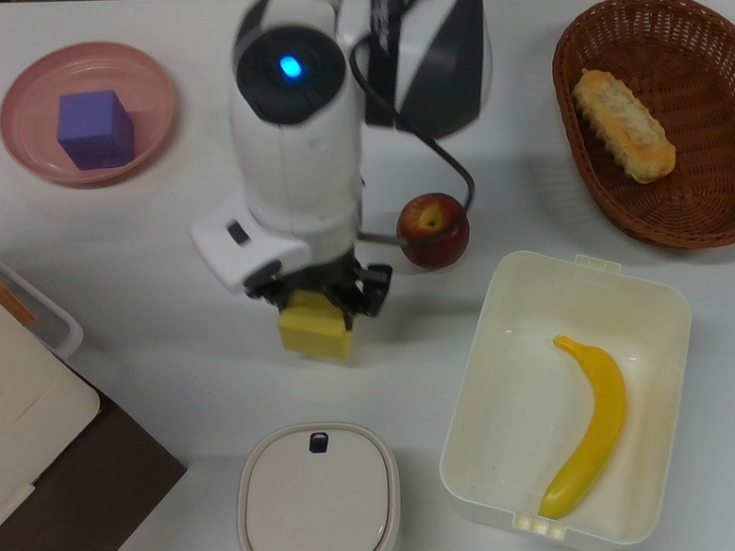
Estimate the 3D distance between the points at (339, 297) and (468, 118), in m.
0.22
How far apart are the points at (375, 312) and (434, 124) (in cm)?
22.9
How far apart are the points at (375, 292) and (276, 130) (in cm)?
25.2
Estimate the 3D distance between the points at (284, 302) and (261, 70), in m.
0.32
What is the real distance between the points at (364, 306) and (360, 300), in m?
0.007
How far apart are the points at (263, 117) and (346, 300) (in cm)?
27.9
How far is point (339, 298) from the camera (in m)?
0.76
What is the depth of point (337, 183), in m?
0.57
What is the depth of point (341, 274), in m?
0.71
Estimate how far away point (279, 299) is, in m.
0.79
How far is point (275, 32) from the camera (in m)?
0.53
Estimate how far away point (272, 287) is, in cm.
79.0
